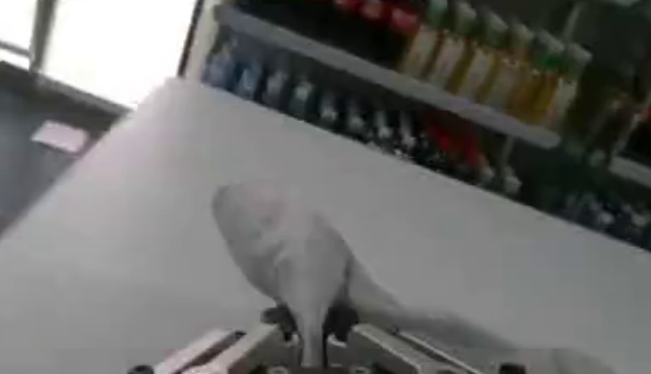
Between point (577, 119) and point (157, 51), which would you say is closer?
point (577, 119)

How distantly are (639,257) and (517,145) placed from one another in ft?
3.239

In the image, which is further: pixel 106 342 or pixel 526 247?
pixel 526 247

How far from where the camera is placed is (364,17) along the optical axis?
1322 mm

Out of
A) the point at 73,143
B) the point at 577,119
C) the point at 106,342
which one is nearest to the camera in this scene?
the point at 106,342

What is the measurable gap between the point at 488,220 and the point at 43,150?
160.8 cm

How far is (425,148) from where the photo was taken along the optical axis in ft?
4.745

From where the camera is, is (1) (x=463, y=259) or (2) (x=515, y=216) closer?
(1) (x=463, y=259)

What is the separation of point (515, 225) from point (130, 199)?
1.342 ft

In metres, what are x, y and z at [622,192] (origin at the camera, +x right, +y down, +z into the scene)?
(0.834, 0.016, 1.658)

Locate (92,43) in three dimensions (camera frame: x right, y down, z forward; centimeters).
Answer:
(-83.7, -51.5, 193.5)

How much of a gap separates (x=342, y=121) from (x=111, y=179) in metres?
1.070

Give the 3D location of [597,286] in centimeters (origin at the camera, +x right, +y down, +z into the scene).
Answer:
(25.4, 9.3, 55.2)

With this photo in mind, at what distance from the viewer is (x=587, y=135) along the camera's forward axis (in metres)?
1.352

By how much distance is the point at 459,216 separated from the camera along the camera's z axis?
572 millimetres

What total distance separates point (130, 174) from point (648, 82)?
1.192 meters

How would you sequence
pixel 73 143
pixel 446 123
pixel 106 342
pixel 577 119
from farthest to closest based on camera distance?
pixel 73 143 → pixel 446 123 → pixel 577 119 → pixel 106 342

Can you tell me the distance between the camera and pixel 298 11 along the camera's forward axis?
1.325m

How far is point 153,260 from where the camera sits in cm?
33.4

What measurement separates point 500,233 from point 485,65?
2.867ft

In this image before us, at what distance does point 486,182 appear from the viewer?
1455 mm

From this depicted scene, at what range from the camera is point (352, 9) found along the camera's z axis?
130.9 centimetres

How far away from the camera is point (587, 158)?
1353 millimetres
